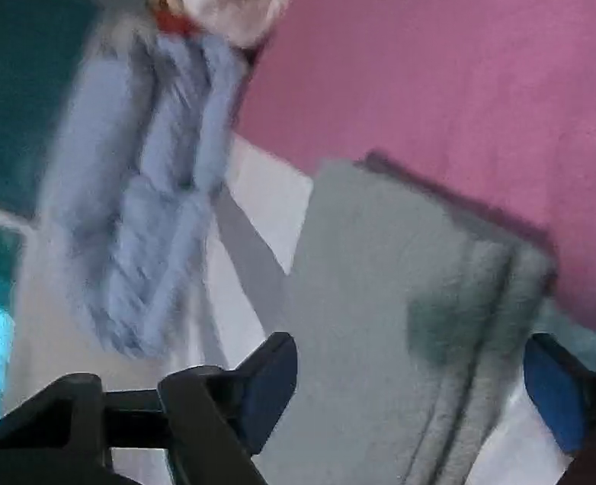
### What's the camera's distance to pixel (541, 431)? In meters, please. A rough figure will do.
0.16 meters

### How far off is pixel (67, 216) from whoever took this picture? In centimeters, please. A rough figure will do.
86 centimeters

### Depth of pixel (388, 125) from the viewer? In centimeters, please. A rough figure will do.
32 centimeters

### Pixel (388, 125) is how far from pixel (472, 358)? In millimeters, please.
178 millimeters

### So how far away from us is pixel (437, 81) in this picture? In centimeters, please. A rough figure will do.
28 centimeters

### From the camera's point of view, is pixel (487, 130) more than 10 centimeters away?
yes

